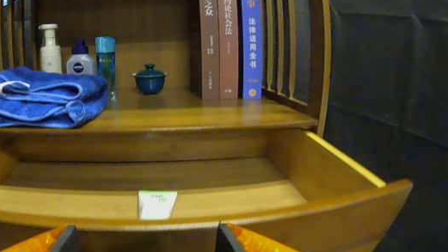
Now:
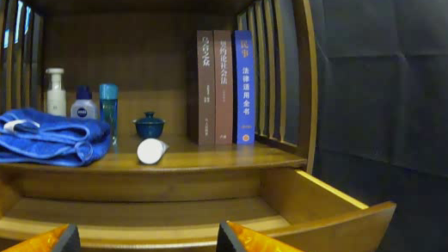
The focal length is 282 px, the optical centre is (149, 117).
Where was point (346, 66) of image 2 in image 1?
[359, 24]
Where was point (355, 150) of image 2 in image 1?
[365, 111]
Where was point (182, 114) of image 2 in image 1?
[185, 66]
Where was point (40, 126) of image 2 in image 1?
[31, 86]
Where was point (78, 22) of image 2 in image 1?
out of view
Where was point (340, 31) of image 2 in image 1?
out of view
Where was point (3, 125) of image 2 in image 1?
out of view
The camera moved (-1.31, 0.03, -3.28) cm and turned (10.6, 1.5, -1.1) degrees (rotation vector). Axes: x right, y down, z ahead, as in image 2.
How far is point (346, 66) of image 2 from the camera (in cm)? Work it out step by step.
Same point in image 1: (359, 24)
Lens distortion: too large to triangulate
Estimated depth ≈ 79.9 cm
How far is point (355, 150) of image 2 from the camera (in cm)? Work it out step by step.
Same point in image 1: (365, 111)
Lens distortion: too large to triangulate
Estimated depth ≈ 76.7 cm
